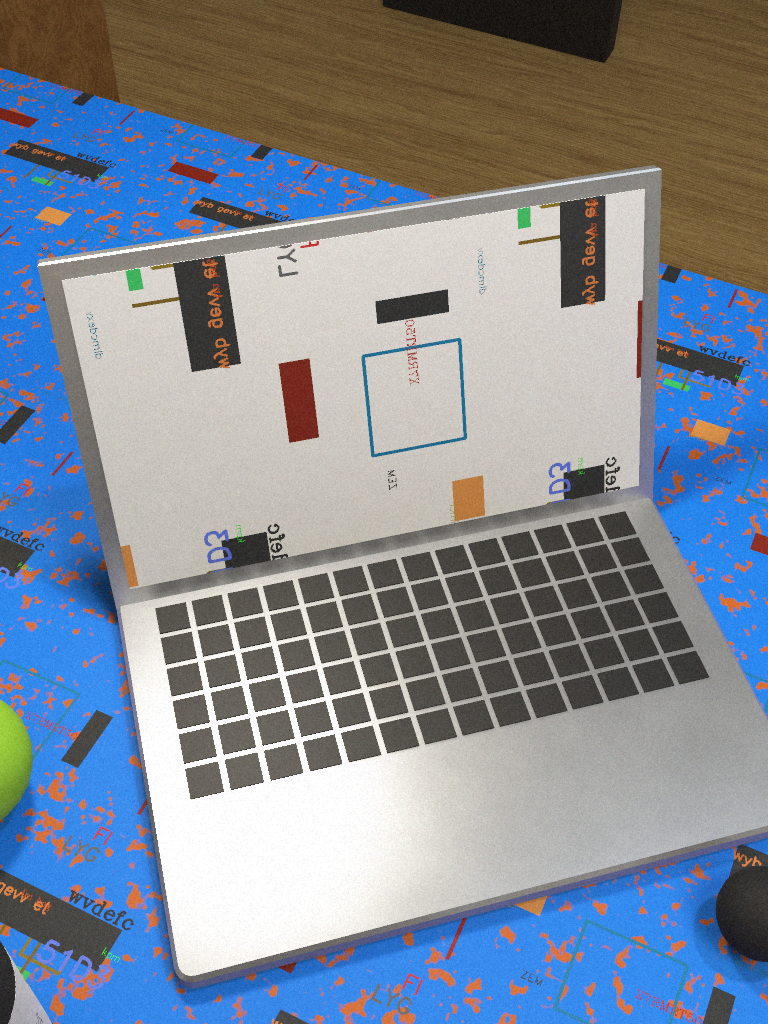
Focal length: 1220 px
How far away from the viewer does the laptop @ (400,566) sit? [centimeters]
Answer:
66 centimetres
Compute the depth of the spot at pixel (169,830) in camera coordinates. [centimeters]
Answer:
56 centimetres
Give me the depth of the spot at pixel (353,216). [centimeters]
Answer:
57 centimetres
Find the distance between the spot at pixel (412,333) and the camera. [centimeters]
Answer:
61 centimetres
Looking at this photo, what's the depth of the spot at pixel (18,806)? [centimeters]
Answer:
58 centimetres
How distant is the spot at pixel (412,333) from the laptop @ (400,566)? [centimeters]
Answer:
13 centimetres
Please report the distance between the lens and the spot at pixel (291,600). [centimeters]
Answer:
64 centimetres
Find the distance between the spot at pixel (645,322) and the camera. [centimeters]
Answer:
64 centimetres
